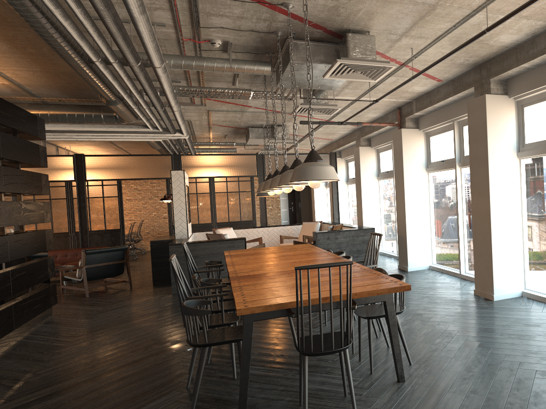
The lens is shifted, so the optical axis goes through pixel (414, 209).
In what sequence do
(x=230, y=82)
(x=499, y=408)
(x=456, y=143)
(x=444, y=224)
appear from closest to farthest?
(x=499, y=408) < (x=230, y=82) < (x=456, y=143) < (x=444, y=224)

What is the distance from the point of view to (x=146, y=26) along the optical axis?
10.3 feet

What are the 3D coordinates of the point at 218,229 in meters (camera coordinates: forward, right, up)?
(9.94, -4.37, -0.46)

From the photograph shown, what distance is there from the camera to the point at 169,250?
23.7 feet

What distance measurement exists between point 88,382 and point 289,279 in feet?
6.30

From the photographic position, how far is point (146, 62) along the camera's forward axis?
173 inches

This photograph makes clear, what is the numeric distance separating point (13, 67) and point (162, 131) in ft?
8.64

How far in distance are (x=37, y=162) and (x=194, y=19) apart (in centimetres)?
376

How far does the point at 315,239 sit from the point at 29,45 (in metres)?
4.83

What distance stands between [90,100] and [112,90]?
190 cm

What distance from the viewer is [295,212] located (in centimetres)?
1929

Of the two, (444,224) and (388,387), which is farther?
(444,224)

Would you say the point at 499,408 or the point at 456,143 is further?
the point at 456,143

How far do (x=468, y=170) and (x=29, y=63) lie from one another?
5.73 metres

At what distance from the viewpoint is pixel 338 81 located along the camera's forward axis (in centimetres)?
545

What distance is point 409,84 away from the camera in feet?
22.0

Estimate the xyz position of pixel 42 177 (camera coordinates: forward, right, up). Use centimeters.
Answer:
(604, -506, 43)

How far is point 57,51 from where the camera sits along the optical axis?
3786mm

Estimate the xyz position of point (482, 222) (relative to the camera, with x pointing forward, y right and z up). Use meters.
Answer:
(5.91, 0.92, -0.19)

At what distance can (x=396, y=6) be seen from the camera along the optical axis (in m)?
3.92

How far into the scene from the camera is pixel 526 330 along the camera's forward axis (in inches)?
176

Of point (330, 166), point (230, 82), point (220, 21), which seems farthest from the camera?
point (230, 82)
